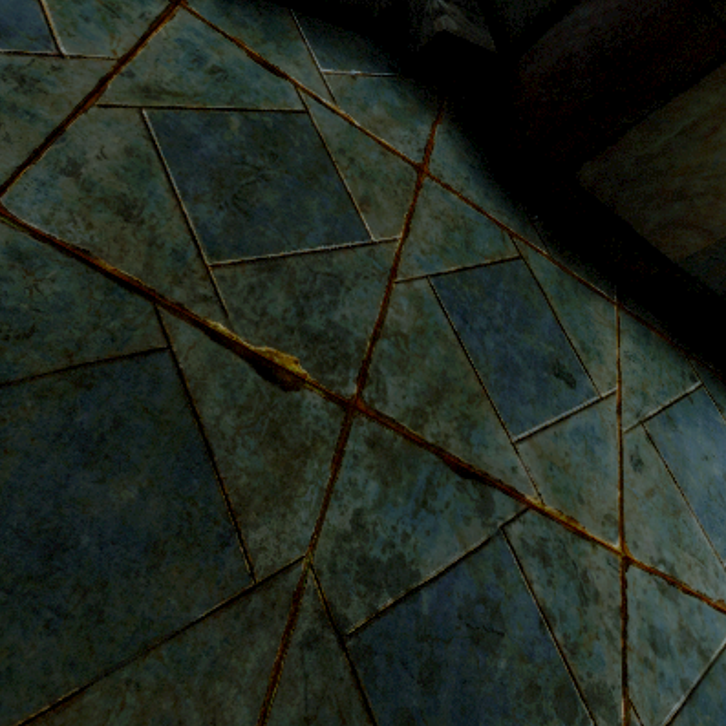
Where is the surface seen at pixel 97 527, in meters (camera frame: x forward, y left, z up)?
(1.09, 0.49, -0.30)

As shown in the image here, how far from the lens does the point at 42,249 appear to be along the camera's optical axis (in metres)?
1.19

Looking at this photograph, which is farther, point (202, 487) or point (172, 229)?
point (172, 229)

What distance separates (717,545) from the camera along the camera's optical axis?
2.07 m

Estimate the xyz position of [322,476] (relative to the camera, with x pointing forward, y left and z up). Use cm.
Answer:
(138, 10, -25)

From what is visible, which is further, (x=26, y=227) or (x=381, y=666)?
(x=381, y=666)

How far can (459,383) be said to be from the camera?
1711mm

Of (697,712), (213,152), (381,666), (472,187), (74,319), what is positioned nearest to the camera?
(74,319)

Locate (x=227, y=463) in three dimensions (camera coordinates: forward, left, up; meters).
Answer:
(1.26, 0.29, -0.21)

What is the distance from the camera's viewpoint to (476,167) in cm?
215

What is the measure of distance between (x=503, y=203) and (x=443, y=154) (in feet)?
0.96

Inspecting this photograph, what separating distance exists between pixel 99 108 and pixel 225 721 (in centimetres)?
137

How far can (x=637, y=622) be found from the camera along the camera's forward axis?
175 centimetres

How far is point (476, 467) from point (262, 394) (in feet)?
2.08

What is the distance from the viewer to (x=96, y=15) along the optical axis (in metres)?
1.46

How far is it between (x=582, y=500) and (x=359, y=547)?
78 centimetres

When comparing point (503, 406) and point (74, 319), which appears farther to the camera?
point (503, 406)

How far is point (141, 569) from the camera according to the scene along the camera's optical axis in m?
1.11

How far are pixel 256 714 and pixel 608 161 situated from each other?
6.14 feet

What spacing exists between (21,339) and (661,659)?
1812 mm

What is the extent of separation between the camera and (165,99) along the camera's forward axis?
1494mm

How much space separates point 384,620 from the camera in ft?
4.40

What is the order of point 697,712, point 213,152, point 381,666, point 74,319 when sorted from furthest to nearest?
1. point 697,712
2. point 213,152
3. point 381,666
4. point 74,319
